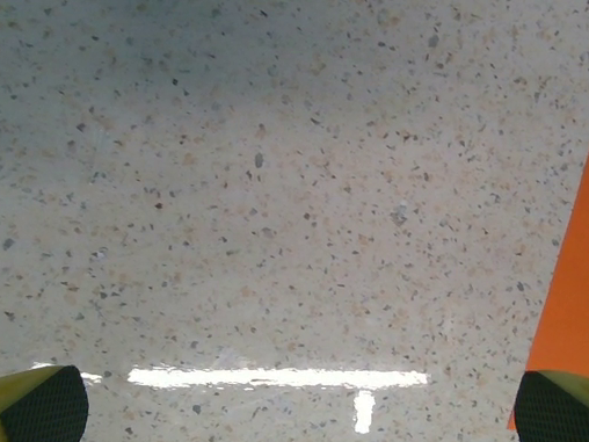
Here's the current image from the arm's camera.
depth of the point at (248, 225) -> Roughly 0.178 metres
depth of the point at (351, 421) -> Roughly 0.203 metres
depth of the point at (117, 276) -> Roughly 0.170 metres
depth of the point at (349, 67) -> Roughly 0.176 metres
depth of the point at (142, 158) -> Roughly 0.165 metres
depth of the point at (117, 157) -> Roughly 0.163 metres
